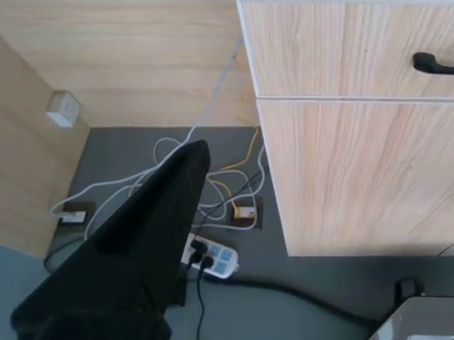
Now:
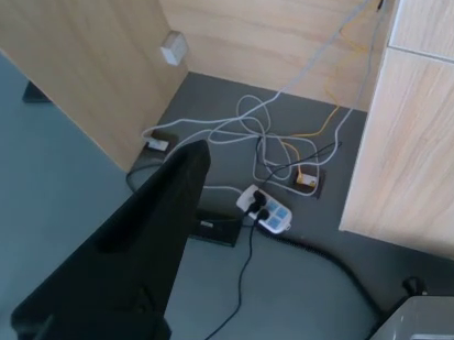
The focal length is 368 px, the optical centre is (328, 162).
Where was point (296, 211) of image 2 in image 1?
[241, 249]
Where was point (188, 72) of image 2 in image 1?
[90, 128]
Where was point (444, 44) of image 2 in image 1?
[313, 85]
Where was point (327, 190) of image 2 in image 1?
[267, 218]
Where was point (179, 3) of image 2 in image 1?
[53, 62]
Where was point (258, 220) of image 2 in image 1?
[203, 269]
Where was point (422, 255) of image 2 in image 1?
[377, 258]
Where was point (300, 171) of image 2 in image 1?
[235, 205]
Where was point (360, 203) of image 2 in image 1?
[297, 231]
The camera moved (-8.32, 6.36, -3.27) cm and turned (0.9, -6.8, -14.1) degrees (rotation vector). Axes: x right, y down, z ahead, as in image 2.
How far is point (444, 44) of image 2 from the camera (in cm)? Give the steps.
In image 1: (313, 85)
Lens distortion: small
With the camera's turn undone = (313, 85) rotated by (-0.9, 6.8, 14.1) degrees = (375, 95)
Disparity in x = 375 − 444 = -69 px
Pixels from centre = 375 − 328 = 47 px
Depth = (focal length × move right − pixels from centre × move ahead) / disparity = (368 × (-8.32) − 47 × (-3.27)) / (-69) = (-3061.76 − (-153.69)) / (-69) = -2908.07 / (-69) = 42.1 cm
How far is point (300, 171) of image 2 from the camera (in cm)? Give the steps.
In image 1: (235, 205)
Lens distortion: small
With the camera's turn undone = (235, 205) rotated by (-0.9, 6.8, 14.1) degrees = (272, 192)
Disparity in x = 272 − 300 = -28 px
Pixels from centre = 272 − 328 = -56 px
Depth = (focal length × move right − pixels from centre × move ahead) / disparity = (368 × (-8.32) − (-56) × (-3.27)) / (-28) = (-3061.76 − 183.12) / (-28) = -3244.88 / (-28) = 115.9 cm
